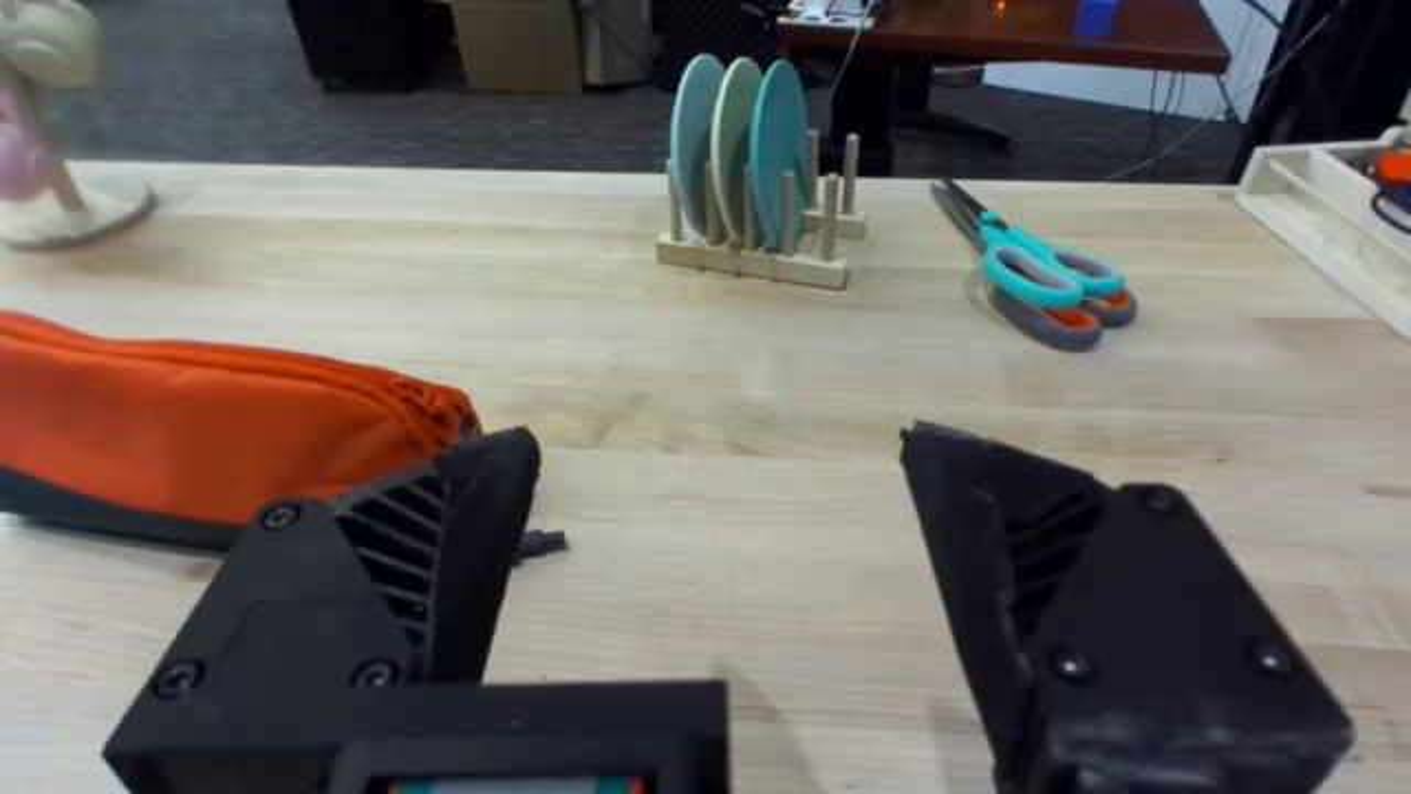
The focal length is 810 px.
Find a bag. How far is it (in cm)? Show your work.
Location: (210, 420)
Endpoints: (219, 521), (243, 344)
Size in the image = sqrt((243 - 219)^2 + (521 - 344)^2) = 179 px
Real size: about 7.5 cm
Distance from the camera = focal length * real size / size in the image = 810 * 7.5 / 179 = 33.9 cm
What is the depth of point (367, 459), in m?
0.33
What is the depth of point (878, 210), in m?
0.59
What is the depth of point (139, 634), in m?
0.33
